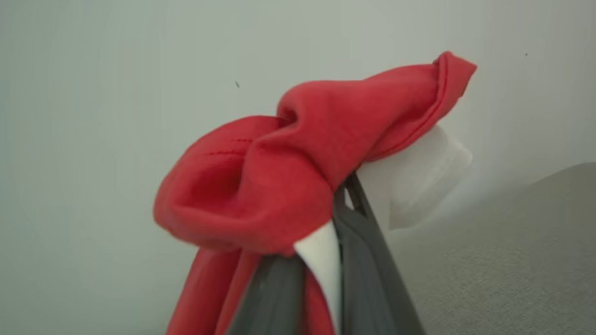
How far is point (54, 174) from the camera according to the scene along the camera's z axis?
0.387m

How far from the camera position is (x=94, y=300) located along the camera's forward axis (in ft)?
1.411

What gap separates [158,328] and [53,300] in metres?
0.139

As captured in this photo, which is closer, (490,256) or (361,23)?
(490,256)

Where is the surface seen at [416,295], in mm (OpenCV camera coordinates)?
(125, 136, 326)

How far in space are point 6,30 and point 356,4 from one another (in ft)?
1.402

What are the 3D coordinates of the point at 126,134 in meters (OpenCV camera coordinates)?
(-0.213, -0.042, 0.402)

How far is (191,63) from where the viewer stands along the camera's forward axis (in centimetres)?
40.4

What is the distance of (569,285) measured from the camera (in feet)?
0.947

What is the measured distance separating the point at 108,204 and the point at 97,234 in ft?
0.138

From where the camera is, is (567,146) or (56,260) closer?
(56,260)

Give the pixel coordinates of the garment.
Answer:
[294, 160]

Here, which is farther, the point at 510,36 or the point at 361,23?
the point at 510,36

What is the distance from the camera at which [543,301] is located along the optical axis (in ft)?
0.915

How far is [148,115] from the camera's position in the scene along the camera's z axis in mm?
404

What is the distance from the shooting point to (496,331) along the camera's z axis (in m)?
0.262

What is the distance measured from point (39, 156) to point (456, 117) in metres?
0.618

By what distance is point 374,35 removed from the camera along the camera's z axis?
463 mm
